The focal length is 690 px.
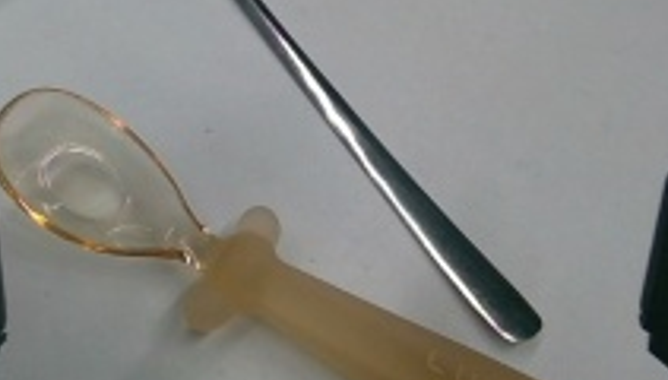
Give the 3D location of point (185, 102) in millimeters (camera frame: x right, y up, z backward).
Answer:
(-36, 21, -162)

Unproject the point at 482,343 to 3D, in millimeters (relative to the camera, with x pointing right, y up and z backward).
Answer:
(29, -31, -144)

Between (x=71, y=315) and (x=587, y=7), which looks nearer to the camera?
(x=71, y=315)

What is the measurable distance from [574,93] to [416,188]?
0.062m

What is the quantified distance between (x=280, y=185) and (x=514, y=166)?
0.060m

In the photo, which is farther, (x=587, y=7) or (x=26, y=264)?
(x=587, y=7)

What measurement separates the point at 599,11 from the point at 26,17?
0.170 meters

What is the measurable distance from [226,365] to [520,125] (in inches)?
3.95

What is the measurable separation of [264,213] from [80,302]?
0.133ft

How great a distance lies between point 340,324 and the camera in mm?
126

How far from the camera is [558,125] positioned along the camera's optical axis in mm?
186

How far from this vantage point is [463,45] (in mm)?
196

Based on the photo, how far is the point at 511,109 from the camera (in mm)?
186

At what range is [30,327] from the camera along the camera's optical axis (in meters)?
0.123

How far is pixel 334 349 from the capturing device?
0.125 m

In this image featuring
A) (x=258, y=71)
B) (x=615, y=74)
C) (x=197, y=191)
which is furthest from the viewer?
(x=615, y=74)

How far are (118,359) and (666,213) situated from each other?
92mm

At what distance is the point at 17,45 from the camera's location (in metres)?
0.160

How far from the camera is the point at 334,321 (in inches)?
4.96

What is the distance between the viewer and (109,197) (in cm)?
14.2

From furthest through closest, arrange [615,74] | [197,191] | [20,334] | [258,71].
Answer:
[615,74]
[258,71]
[197,191]
[20,334]

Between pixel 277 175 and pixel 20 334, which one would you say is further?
pixel 277 175

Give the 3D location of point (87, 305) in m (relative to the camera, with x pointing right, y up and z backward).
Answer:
(-0.047, -0.022, -0.128)
